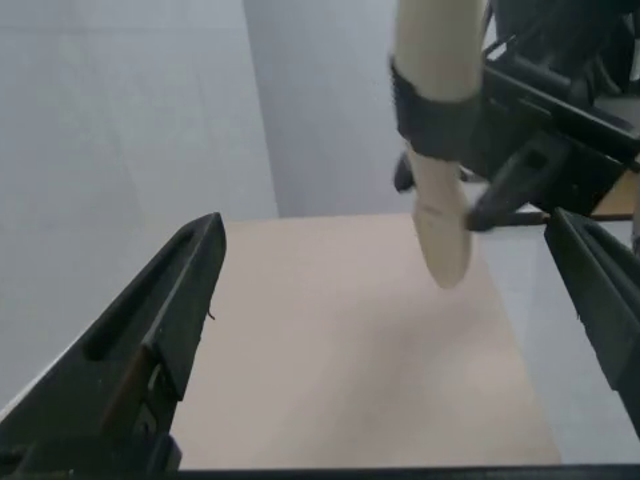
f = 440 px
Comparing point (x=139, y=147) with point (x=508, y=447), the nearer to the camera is point (x=508, y=447).
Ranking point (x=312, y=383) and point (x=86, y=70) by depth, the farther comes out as point (x=86, y=70).
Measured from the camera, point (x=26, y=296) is 54.3cm away.
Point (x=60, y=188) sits 60.2cm from the camera.
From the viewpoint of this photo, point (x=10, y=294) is 52.1cm away.
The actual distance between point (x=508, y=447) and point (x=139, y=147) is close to 72.9cm.
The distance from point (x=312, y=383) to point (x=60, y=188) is 42.6cm.
